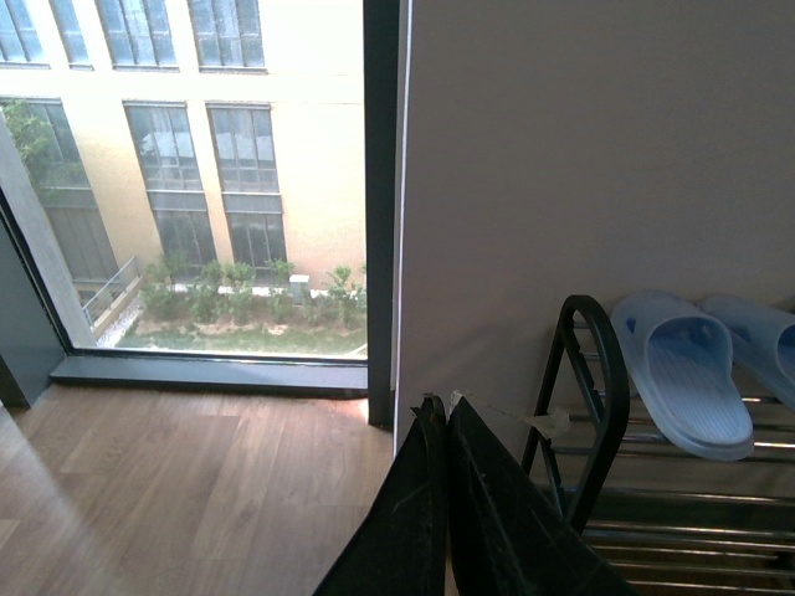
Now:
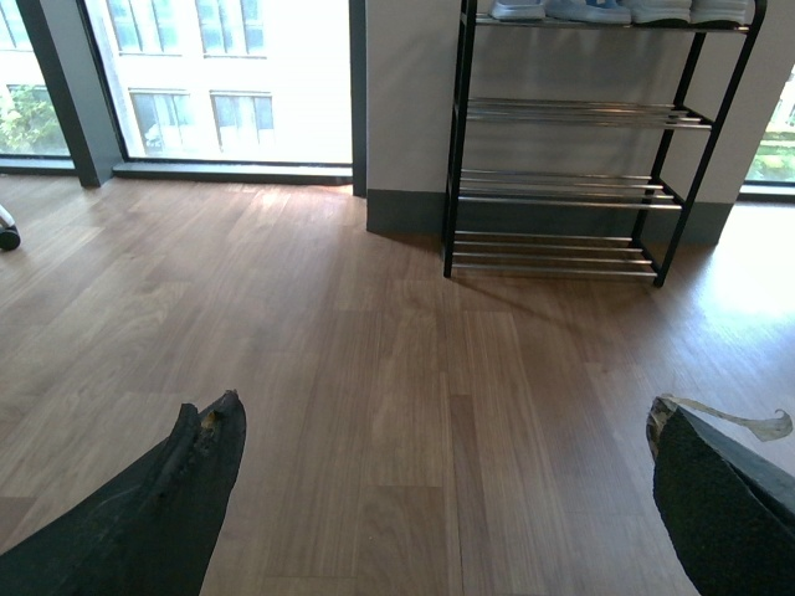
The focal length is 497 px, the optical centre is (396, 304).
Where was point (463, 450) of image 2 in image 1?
hidden
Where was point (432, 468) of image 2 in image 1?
hidden
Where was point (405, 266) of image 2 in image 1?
hidden
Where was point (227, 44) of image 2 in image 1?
[223, 56]
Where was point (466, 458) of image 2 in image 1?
hidden
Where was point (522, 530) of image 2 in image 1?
hidden
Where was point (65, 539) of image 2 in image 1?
on the gripper
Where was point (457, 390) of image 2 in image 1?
hidden
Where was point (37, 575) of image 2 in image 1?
on the gripper
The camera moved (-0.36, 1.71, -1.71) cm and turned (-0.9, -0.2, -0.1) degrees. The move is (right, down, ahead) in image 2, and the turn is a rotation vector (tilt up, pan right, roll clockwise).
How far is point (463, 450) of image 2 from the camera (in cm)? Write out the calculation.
In image 1: hidden, so can't triangulate
Depth by eye ≈ 69.0 cm
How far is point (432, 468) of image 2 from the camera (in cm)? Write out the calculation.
In image 1: hidden, so can't triangulate
Depth by eye ≈ 66.6 cm
